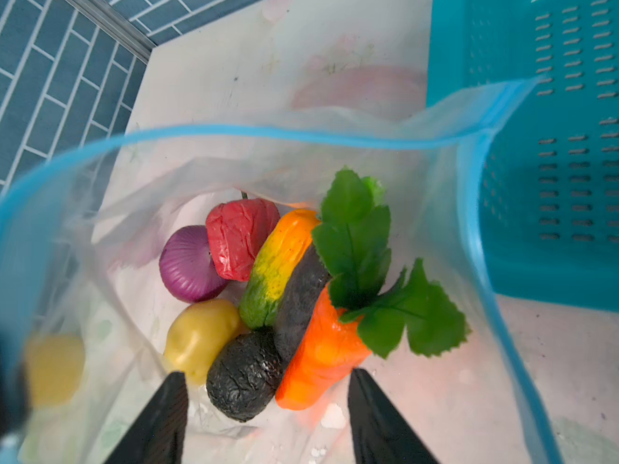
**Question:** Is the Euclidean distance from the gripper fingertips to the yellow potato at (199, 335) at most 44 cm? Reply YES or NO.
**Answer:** YES

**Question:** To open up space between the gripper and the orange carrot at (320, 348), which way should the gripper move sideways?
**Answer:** left

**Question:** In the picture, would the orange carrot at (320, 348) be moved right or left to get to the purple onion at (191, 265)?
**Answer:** left

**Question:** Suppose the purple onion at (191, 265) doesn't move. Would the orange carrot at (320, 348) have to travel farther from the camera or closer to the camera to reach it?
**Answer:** farther

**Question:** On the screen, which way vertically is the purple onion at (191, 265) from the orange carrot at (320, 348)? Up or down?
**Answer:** up

